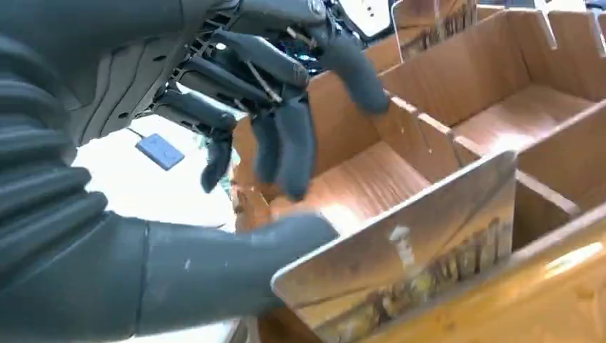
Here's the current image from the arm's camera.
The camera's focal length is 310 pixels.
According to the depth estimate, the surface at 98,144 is 0.526 meters from the camera.
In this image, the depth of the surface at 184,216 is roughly 0.603 meters.
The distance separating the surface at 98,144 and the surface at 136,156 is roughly 0.062 meters.
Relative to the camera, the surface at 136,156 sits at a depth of 0.559 meters.
